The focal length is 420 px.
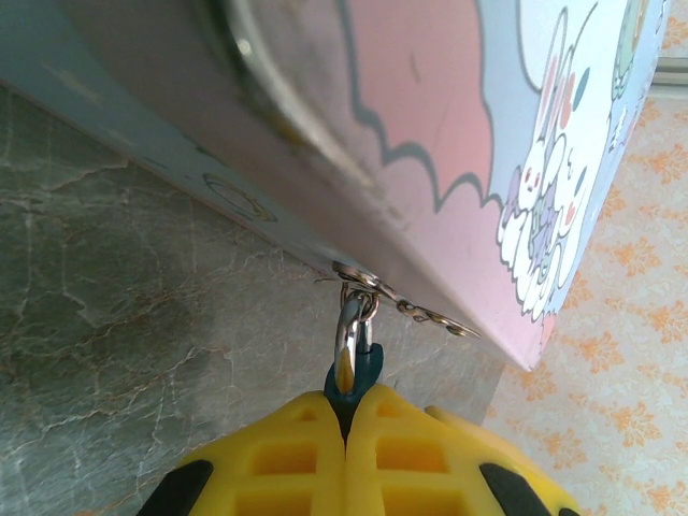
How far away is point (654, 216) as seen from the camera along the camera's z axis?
1.925 feet

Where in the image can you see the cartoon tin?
(462,129)

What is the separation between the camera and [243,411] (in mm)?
149

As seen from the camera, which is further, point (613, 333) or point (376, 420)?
point (613, 333)

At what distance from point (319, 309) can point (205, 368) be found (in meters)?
0.052

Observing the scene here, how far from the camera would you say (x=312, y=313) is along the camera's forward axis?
0.164 metres

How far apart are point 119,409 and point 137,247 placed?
0.044m

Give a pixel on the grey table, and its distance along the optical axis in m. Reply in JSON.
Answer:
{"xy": [97, 323], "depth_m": 0.096}

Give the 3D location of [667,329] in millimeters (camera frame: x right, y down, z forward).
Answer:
(432, 93, 550)

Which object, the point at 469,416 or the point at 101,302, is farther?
the point at 469,416

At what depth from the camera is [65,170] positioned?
0.082 metres

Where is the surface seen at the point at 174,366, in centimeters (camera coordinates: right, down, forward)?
(-4.6, 3.0, 11.8)

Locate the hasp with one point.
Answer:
(376,288)

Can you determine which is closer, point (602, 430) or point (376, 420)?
point (376, 420)

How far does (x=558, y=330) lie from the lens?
2.008ft

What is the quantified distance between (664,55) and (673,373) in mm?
441

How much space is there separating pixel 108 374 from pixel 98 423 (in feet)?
0.044

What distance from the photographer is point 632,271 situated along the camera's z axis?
23.01 inches

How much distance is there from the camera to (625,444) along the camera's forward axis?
543 millimetres

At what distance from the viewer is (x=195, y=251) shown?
0.367 feet
